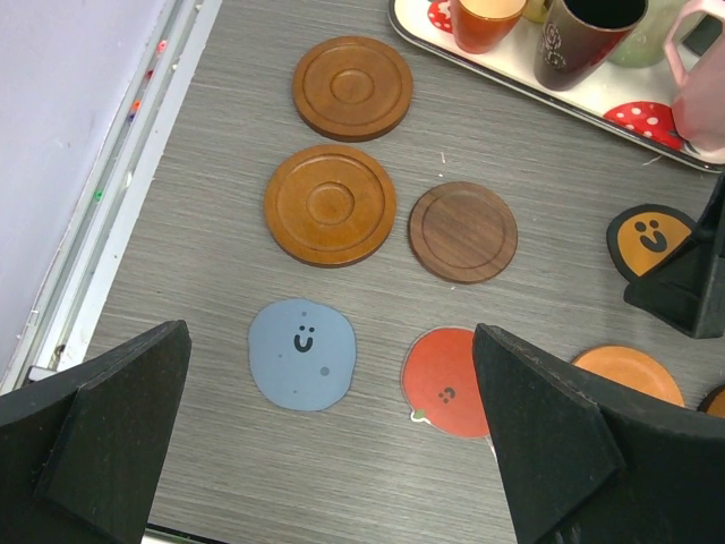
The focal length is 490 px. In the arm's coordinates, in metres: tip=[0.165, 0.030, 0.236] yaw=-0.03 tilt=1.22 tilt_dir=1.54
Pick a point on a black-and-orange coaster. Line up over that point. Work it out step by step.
Black-and-orange coaster: at (650, 229)
Spot straight below the gripper: (334, 401)
Offset right in the image: about 0.264 m
Offset up in the image: about 0.138 m
Image right, in the arm's axes = (cos(yaw), sin(yaw)) = (cos(-0.03), sin(-0.03)) = (1.000, -0.030)
Image up, in the arm's axes = (-sin(yaw), cos(yaw)) = (0.030, 1.000)
Move = offset right * image right + offset up * image up = 0.264 * (1.000, -0.030) + 0.138 * (0.030, 1.000) = (0.268, 0.130) m
Goal = tip + move = (0.165, 0.030) + (0.268, 0.130) = (0.433, 0.160) m
Distance to move = sqrt(0.268^2 + 0.130^2) = 0.298 m
Lined up before moving (within 0.02 m)? 0.298 >= 0.02, so no
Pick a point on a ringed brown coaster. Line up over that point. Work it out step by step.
Ringed brown coaster: at (354, 76)
Spot straight below the gripper: (334, 401)
Offset right in the image: about 0.017 m
Offset up in the image: about 0.288 m
Image right, in the arm's axes = (cos(yaw), sin(yaw)) = (cos(-0.03), sin(-0.03)) = (1.000, -0.030)
Image up, in the arm's axes = (-sin(yaw), cos(yaw)) = (0.030, 1.000)
Move = offset right * image right + offset up * image up = 0.017 * (1.000, -0.030) + 0.288 * (0.030, 1.000) = (0.026, 0.287) m
Goal = tip + move = (0.165, 0.030) + (0.026, 0.287) = (0.191, 0.317) m
Distance to move = sqrt(0.026^2 + 0.287^2) = 0.288 m
Lined up before moving (within 0.02 m)? 0.288 >= 0.02, so no
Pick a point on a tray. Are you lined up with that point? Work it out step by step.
Tray: at (620, 95)
Spot straight below the gripper: (334, 401)
Offset right in the image: about 0.262 m
Offset up in the image: about 0.271 m
Image right, in the arm's axes = (cos(yaw), sin(yaw)) = (cos(-0.03), sin(-0.03)) = (1.000, -0.030)
Image up, in the arm's axes = (-sin(yaw), cos(yaw)) = (0.030, 1.000)
Move = offset right * image right + offset up * image up = 0.262 * (1.000, -0.030) + 0.271 * (0.030, 1.000) = (0.270, 0.263) m
Goal = tip + move = (0.165, 0.030) + (0.270, 0.263) = (0.435, 0.293) m
Distance to move = sqrt(0.270^2 + 0.263^2) = 0.377 m
Lined up (within 0.02 m)? 0.377 >= 0.02, so no
